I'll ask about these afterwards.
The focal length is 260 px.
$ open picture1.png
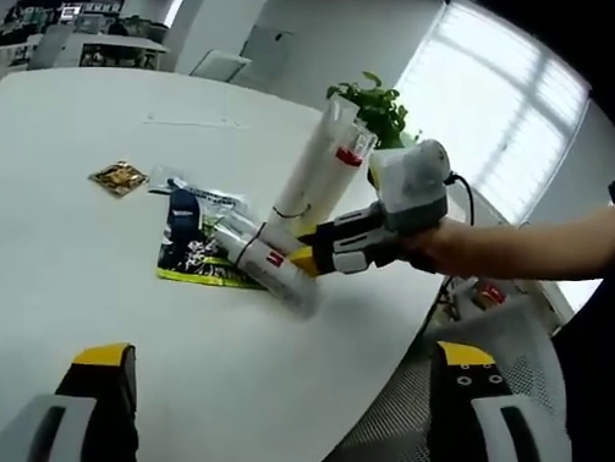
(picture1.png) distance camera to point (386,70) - 2.241m
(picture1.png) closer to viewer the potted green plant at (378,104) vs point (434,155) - point (434,155)
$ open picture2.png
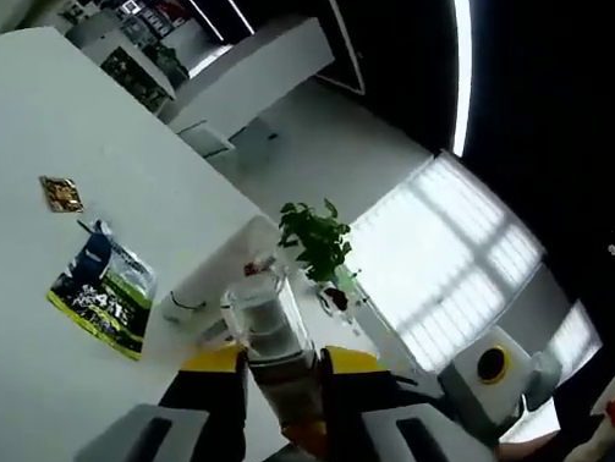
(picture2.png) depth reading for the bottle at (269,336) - 0.095m
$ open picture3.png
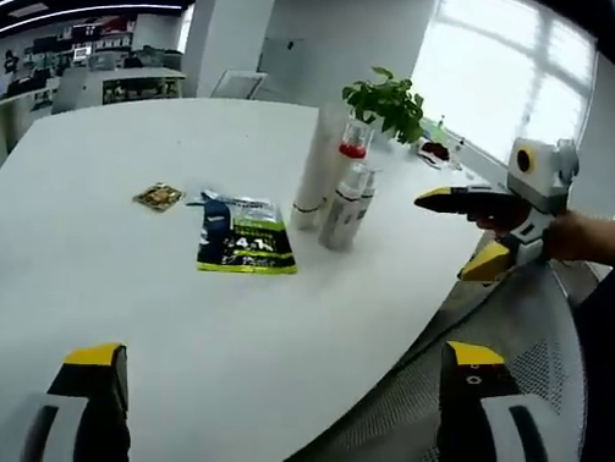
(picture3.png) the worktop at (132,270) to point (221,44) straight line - 2.997m
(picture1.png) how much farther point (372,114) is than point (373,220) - 0.636m
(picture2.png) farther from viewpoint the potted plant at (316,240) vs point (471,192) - point (471,192)
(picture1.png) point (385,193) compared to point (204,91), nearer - point (385,193)
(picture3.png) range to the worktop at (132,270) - 0.237m
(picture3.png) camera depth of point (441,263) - 0.432m
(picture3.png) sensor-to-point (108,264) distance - 0.228m
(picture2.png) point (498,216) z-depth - 2.272m
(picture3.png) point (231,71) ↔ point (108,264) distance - 1.173m
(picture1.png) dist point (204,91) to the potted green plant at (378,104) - 0.675m
